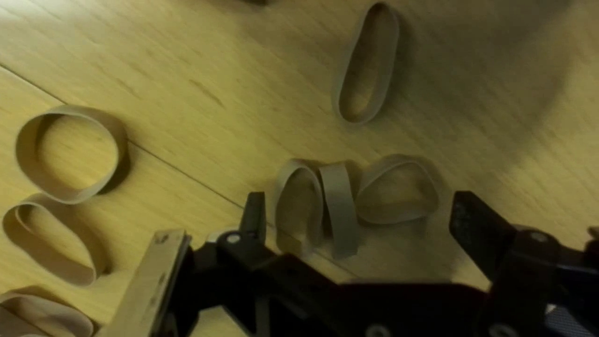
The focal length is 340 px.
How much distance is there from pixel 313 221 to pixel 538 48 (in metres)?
0.142

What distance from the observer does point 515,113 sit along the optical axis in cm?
18.2

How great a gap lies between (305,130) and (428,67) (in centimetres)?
6.6

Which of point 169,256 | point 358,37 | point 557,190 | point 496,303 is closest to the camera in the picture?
point 496,303

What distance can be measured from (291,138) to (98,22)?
0.094 meters

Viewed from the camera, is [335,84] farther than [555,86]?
No

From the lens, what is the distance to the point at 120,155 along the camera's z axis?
0.152 meters

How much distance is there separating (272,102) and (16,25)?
0.104 metres

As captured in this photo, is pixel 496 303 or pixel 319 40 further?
pixel 319 40

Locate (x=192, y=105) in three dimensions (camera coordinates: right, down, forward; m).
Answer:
(-0.048, -0.028, 0.155)

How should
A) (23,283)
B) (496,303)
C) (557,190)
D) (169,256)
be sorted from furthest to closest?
1. (557,190)
2. (23,283)
3. (169,256)
4. (496,303)

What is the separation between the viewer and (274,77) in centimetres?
15.6

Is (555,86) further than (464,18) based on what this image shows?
Yes

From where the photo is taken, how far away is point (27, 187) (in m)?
0.157

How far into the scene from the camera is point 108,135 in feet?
0.506

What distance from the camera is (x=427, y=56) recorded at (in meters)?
0.163

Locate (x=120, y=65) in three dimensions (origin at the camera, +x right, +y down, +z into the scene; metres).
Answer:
(-0.075, -0.043, 0.144)

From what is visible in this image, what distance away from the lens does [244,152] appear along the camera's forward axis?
0.167 meters

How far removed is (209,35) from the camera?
145 millimetres

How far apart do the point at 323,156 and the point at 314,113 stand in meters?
0.023

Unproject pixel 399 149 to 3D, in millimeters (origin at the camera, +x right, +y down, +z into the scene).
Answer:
(53, -10, 179)

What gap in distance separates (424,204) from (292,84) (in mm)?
97

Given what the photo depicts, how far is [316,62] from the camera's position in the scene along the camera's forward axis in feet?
0.512
